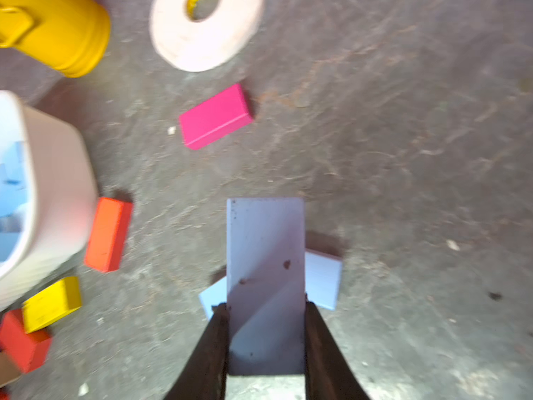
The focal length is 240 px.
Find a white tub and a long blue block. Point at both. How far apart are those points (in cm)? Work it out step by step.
White tub: at (53, 203), depth ≈ 19.3 cm
Long blue block: at (264, 222), depth ≈ 8.6 cm
Difference across the image ≈ 17.1 cm
Depth difference = 19.3 - 8.6 = 10.7 cm
Straight-line distance = √(difference across the image² + depth difference²) = √(17.1² + 10.7²) = 20.2 cm
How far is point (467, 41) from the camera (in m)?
0.15
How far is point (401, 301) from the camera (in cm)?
14.6
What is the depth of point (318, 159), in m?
0.18
